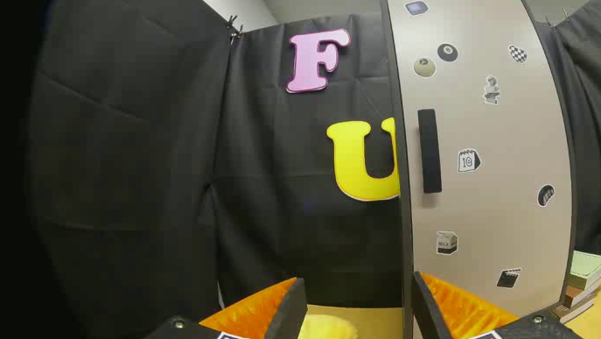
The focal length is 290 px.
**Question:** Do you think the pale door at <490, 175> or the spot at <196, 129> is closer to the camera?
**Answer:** pale door at <490, 175>

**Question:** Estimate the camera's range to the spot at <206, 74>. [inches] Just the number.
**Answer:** 48.7

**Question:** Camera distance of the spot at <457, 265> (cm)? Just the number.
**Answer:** 42.0

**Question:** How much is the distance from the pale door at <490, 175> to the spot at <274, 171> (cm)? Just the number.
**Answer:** 78.6

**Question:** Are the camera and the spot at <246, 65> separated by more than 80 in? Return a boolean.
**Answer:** false

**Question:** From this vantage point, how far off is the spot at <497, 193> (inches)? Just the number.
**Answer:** 16.1

